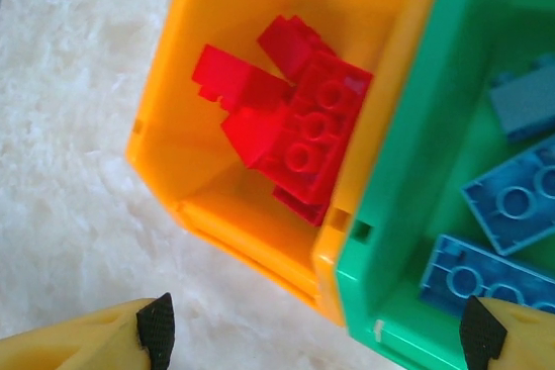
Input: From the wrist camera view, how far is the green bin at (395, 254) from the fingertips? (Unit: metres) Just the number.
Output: 0.072
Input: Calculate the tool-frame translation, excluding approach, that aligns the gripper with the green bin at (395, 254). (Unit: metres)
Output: right 0.032 and down 0.027
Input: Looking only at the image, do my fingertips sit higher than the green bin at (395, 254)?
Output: no
